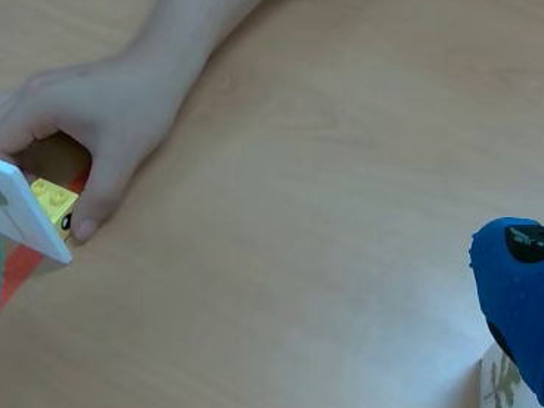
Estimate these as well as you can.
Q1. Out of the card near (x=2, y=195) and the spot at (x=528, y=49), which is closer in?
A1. card near (x=2, y=195)

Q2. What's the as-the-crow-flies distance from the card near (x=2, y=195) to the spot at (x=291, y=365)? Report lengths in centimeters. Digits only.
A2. 18.4

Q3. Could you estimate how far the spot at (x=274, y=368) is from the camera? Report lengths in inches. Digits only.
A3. 12.5

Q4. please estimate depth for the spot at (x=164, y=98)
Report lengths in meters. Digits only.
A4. 0.369

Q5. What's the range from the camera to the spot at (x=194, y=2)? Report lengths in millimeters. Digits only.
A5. 389

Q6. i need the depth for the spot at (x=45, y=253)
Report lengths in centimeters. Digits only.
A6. 36.2

